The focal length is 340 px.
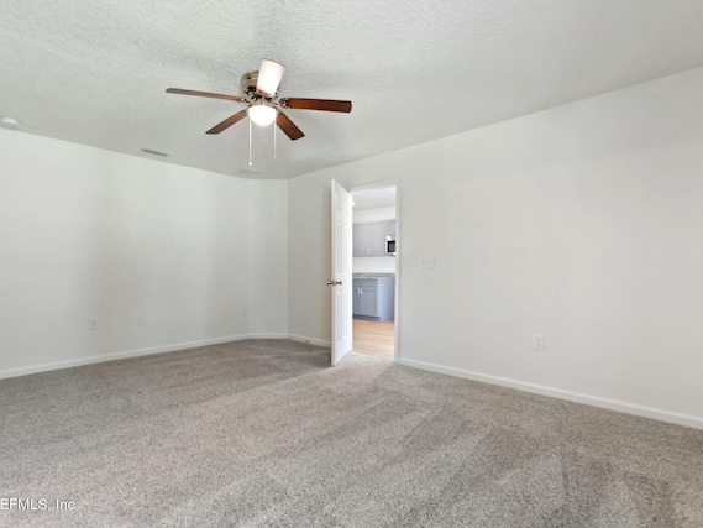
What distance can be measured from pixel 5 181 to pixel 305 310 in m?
3.56

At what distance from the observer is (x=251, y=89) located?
2277mm

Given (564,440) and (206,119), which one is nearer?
(564,440)

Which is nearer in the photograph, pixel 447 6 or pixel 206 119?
pixel 447 6

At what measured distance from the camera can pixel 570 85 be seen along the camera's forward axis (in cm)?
258

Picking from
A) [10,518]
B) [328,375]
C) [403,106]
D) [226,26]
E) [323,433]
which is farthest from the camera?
[328,375]

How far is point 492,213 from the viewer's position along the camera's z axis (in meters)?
3.27

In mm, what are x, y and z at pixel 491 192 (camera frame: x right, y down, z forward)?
(1310, -678, 3263)

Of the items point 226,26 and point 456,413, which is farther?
point 456,413

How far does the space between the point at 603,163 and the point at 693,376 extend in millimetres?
1616

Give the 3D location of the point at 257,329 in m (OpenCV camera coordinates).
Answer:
(-1.45, 1.00, 5.10)

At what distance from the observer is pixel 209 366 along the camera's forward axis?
3612 mm

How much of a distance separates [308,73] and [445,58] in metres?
0.91

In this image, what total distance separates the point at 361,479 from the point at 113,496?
3.91ft

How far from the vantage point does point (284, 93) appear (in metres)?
2.57

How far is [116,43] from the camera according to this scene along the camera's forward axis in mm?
1961

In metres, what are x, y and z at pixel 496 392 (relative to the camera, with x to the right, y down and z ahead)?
(1.24, 1.11, 2.99)

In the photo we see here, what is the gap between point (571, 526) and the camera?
1455mm

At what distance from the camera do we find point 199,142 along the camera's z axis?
140 inches

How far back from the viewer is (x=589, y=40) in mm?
2077

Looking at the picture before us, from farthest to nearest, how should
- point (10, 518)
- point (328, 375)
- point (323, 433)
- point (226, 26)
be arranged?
point (328, 375) > point (323, 433) > point (226, 26) > point (10, 518)

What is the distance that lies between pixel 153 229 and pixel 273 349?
216 cm

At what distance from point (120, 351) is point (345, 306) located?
8.96ft
